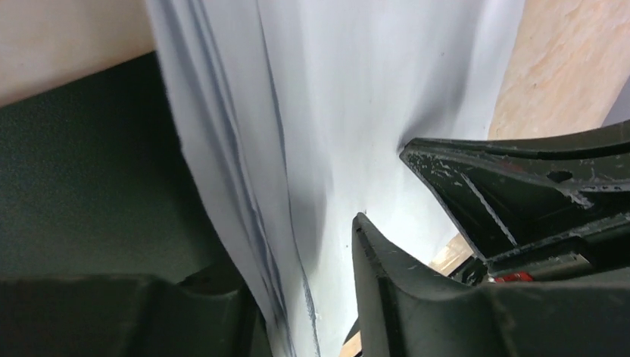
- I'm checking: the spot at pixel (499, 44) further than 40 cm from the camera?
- No.
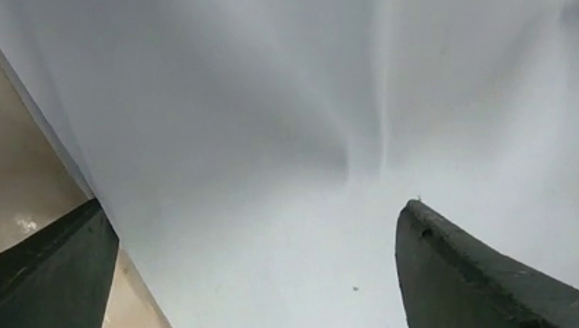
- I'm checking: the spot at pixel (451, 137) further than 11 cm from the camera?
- Yes.
